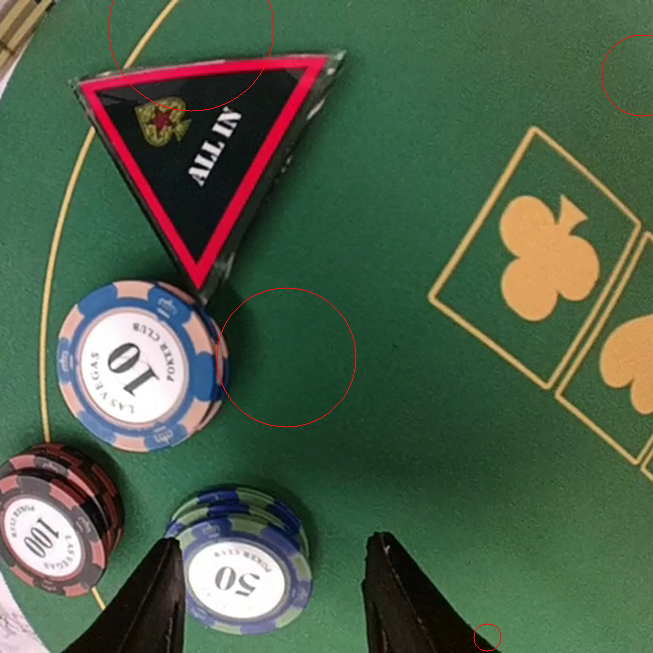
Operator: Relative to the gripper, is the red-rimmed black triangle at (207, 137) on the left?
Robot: yes
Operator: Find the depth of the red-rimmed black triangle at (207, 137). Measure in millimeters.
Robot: 99
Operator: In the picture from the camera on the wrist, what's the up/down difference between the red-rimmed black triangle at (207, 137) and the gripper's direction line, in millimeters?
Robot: 81 up
